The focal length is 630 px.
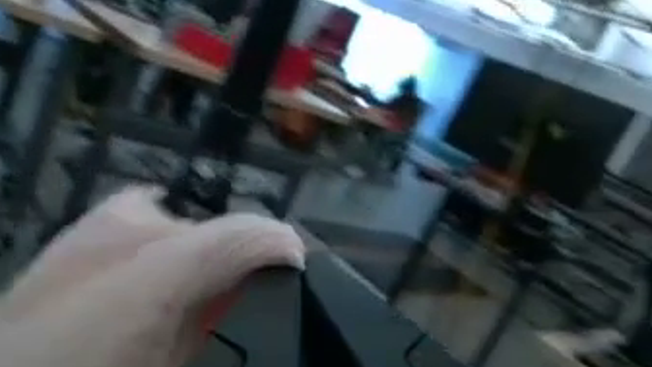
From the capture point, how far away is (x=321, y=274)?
9.6 cm

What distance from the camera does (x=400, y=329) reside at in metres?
0.078

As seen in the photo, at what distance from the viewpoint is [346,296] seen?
0.088m

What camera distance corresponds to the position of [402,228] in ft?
13.852

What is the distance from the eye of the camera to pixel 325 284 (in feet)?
0.302

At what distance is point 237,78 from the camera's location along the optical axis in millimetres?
1538
